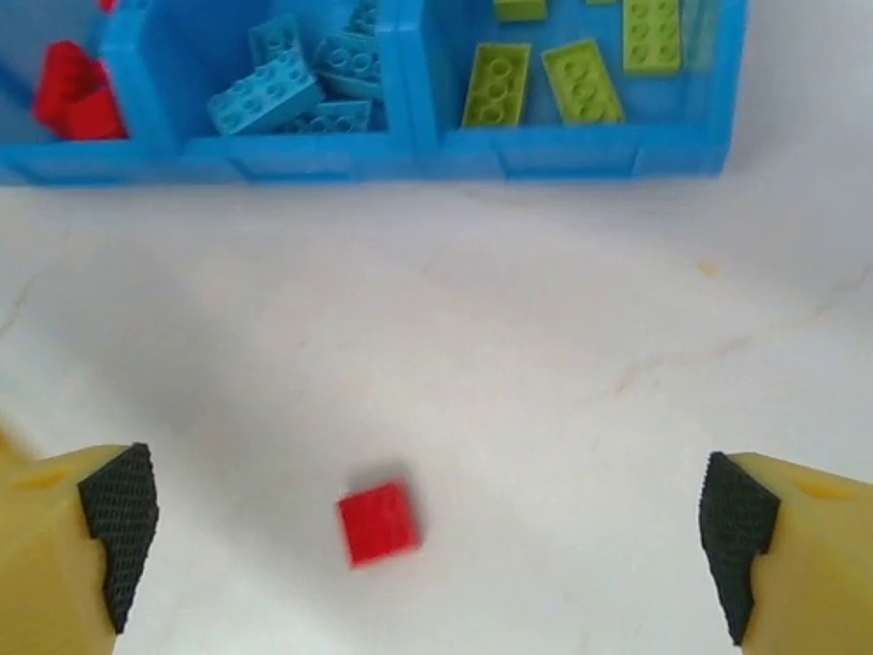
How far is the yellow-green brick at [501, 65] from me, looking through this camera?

Somewhere near 40.6 centimetres.

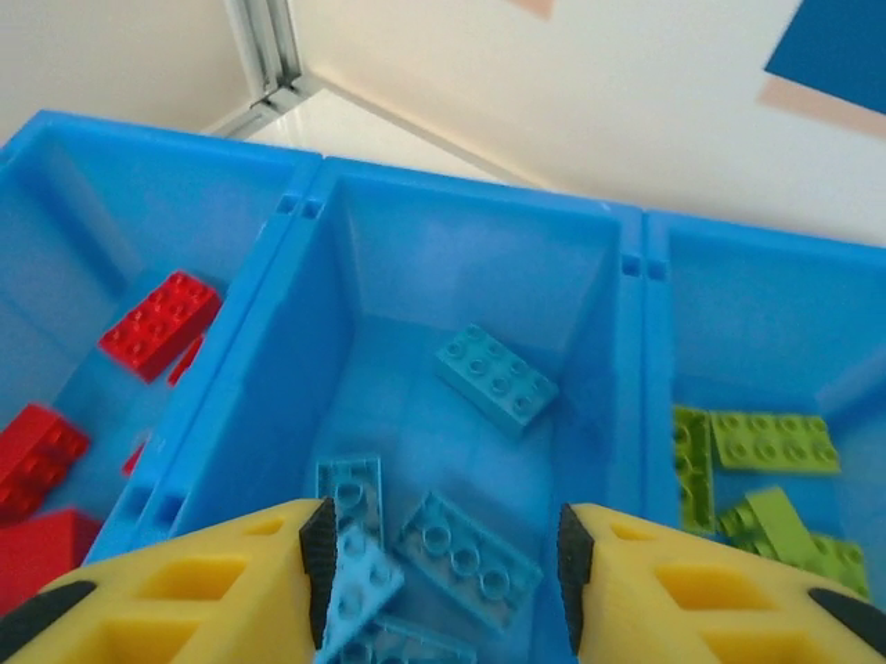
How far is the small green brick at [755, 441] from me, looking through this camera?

Somewhere near 29.3 centimetres.

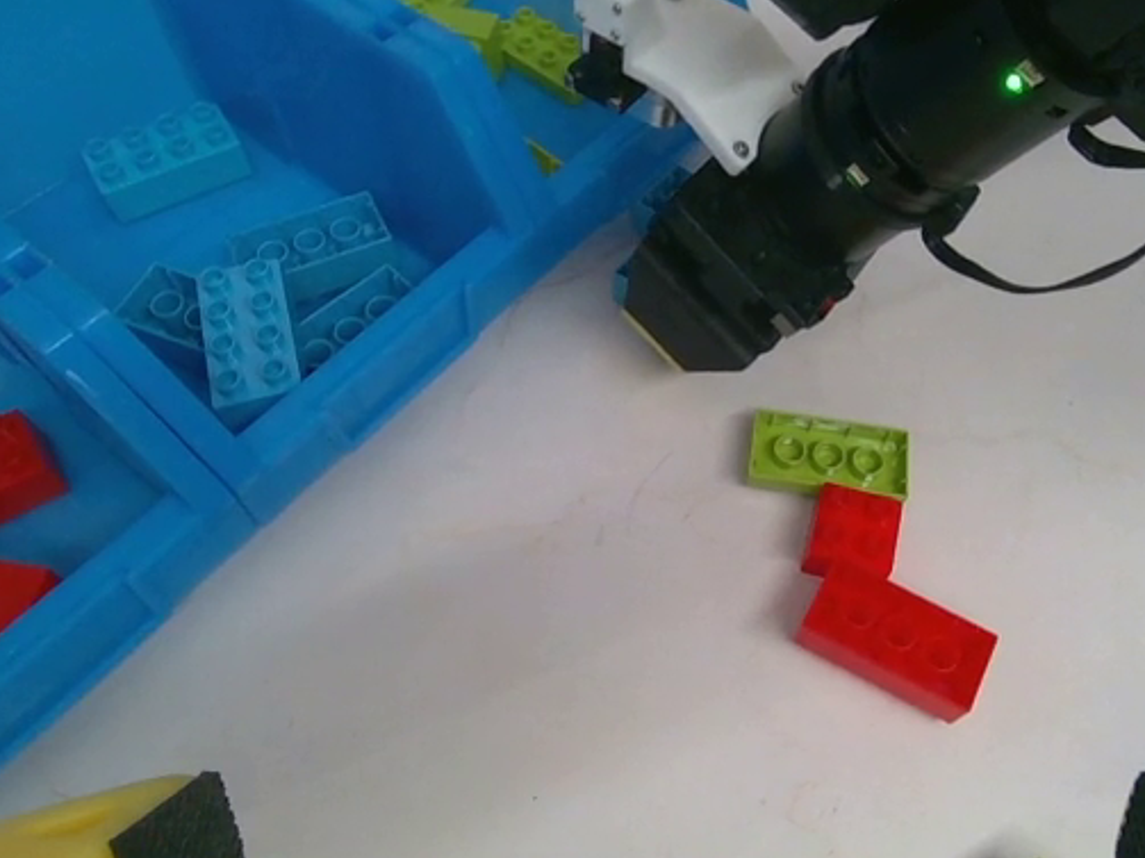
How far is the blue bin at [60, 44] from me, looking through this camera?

Somewhere near 37.8 centimetres.

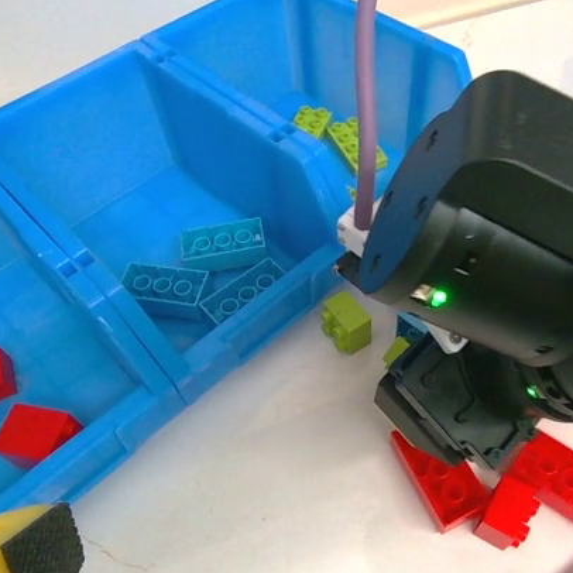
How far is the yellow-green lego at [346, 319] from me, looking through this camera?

Somewhere near 37.4 centimetres.

